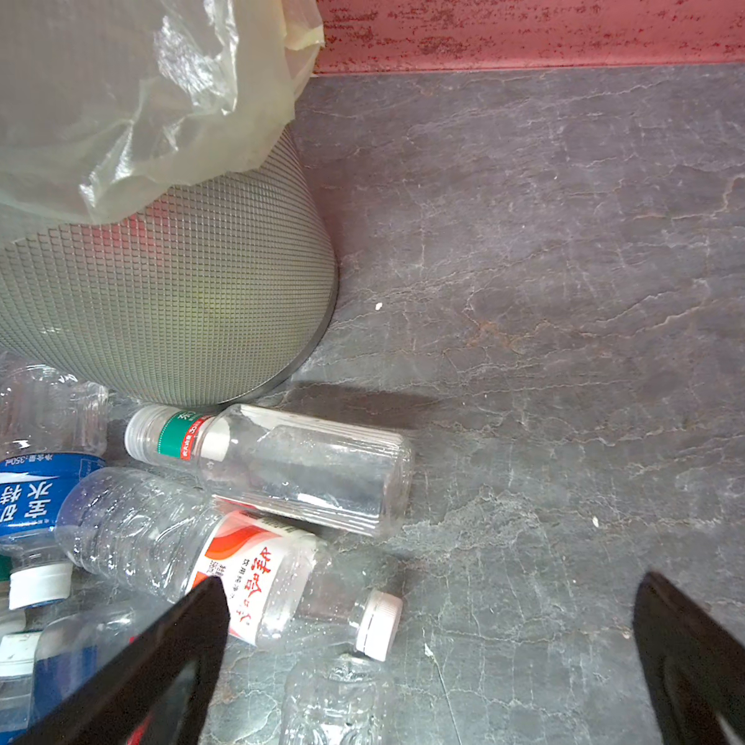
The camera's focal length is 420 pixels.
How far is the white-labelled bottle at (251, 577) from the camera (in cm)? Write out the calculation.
True size: about 22.5 cm
Edges: (63, 505), (394, 632)
Apparent size = sqrt((394 - 63)^2 + (632 - 505)^2) = 355 px
Depth = focal length * true size / apparent size = 420 * 22.5 / 355 = 26.6 cm
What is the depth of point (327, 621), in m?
0.246
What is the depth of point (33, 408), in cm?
30.3
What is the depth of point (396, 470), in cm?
26.2
